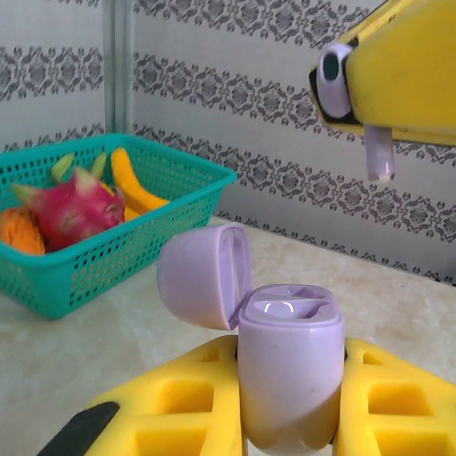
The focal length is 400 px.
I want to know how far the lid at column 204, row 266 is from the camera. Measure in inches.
Roughly 3.2 inches.
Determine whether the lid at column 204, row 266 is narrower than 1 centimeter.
No
